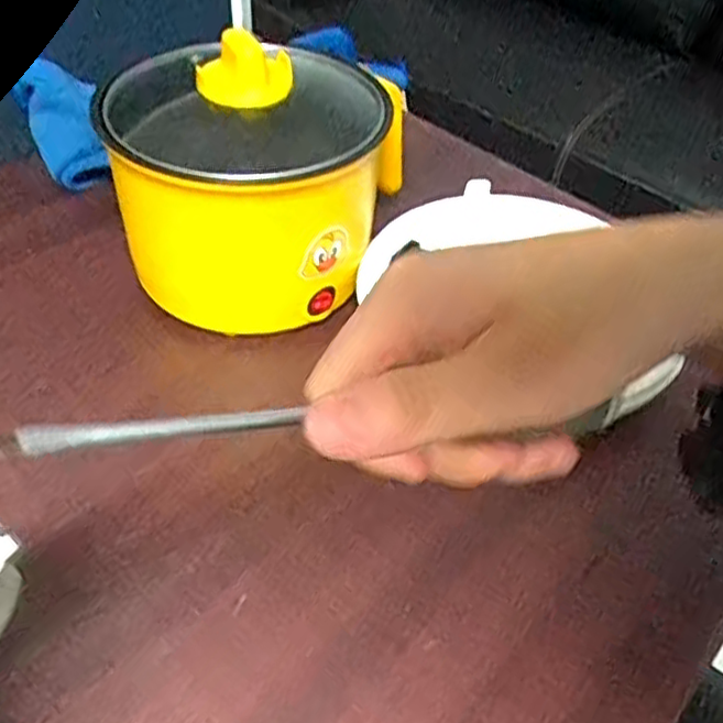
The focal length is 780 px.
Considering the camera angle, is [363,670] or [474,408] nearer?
[474,408]

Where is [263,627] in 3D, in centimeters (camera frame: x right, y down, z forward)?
(-4.6, 12.6, 36.9)

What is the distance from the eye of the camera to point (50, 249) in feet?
1.820

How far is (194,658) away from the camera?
35.9 centimetres

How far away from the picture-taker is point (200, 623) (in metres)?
0.370

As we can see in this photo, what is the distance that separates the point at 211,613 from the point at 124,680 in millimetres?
48

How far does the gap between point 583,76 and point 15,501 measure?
472 millimetres

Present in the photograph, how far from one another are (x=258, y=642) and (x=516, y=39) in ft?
1.672

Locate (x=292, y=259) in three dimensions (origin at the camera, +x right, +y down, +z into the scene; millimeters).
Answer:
(-41, -61, 460)

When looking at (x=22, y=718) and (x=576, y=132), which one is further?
(x=576, y=132)

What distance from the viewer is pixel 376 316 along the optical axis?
0.717ft

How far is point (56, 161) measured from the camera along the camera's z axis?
0.605m

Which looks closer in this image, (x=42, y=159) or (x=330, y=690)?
(x=330, y=690)

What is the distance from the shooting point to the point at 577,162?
2.153 feet

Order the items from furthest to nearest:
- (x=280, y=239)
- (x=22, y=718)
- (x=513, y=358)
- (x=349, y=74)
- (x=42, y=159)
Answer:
(x=42, y=159)
(x=349, y=74)
(x=280, y=239)
(x=22, y=718)
(x=513, y=358)

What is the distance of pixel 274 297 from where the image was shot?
481 millimetres

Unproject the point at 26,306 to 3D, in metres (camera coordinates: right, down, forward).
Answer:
(-0.224, -0.037, 0.521)

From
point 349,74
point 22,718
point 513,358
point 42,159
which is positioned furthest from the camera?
point 42,159

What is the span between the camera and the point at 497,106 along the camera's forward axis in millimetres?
725

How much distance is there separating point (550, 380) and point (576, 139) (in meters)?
0.495

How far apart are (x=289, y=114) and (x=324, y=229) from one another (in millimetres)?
121

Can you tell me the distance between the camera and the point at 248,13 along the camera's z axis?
0.746 metres

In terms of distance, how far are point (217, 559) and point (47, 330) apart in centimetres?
21.5
